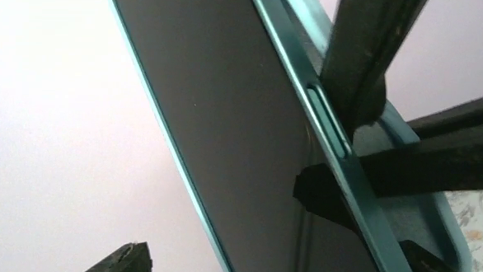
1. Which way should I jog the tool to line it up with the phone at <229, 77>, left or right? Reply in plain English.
The phone at <229, 77> is positioned to the gripper's left.
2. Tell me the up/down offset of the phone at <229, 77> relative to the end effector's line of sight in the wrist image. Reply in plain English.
In the end effector frame, the vertical misalignment between the approach axis and the phone at <229, 77> is 1.6 inches up.
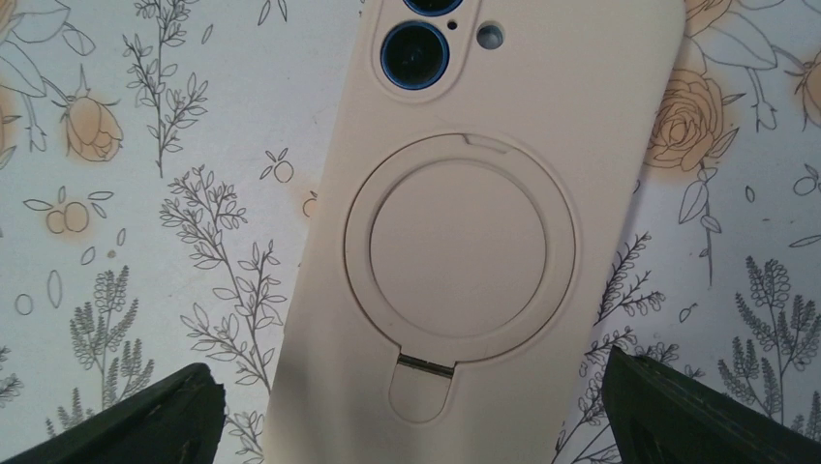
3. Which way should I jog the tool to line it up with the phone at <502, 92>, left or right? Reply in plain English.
The phone at <502, 92> is positioned to the gripper's right.
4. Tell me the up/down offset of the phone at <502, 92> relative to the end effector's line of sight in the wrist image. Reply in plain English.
In the end effector frame, the vertical misalignment between the approach axis and the phone at <502, 92> is 2.3 inches up.
